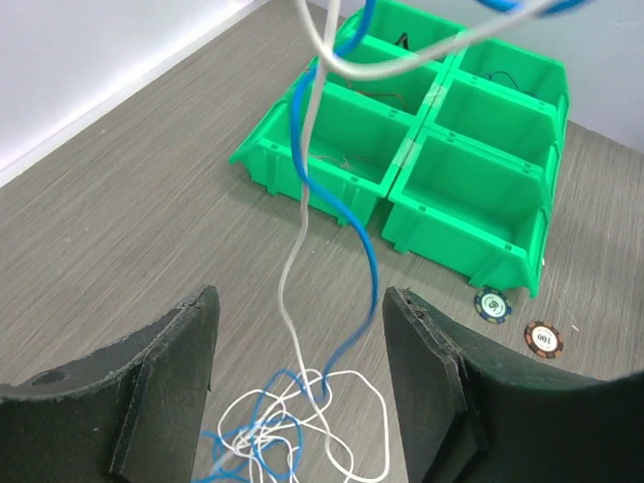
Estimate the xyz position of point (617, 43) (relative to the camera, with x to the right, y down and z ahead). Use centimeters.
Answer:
(42.1, -28.2, 62.1)

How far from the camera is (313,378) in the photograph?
400 millimetres

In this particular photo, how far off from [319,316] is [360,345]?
5.0 centimetres

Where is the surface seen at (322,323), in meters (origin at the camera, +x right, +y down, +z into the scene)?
(0.000, 0.081, 0.432)

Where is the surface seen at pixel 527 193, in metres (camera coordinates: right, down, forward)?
(0.232, -0.054, 0.492)

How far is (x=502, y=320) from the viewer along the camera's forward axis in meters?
0.459

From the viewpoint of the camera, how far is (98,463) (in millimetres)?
61

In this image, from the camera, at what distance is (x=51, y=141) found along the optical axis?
20.14 inches

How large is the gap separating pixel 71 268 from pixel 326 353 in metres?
0.266

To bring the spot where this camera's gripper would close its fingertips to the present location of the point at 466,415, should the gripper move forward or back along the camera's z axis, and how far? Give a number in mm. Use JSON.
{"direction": "back", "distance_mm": 76}

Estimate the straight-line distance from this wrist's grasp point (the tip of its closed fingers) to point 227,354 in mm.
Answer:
279

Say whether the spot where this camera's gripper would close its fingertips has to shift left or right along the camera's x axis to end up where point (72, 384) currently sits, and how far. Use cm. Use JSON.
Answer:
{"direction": "left", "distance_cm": 3.3}

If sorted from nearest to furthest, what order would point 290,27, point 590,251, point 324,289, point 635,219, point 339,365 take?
point 339,365, point 324,289, point 590,251, point 635,219, point 290,27

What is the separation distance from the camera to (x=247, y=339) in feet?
1.351

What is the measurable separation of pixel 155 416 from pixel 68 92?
22.24 inches

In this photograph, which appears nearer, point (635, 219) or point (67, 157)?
point (67, 157)

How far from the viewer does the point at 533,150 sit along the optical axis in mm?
580

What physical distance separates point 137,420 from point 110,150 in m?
0.516

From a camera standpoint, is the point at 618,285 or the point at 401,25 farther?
the point at 401,25

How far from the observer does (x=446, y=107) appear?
1.921 feet

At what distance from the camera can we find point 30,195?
1.529 ft

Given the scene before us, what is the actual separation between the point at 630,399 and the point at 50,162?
57.8 centimetres

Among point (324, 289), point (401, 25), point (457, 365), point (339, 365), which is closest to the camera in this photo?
point (457, 365)

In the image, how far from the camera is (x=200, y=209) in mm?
487

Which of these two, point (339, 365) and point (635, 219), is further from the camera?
point (635, 219)

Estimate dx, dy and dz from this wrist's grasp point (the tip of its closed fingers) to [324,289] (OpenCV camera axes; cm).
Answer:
(0.8, 3.1, 30.4)

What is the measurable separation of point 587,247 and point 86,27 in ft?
2.154
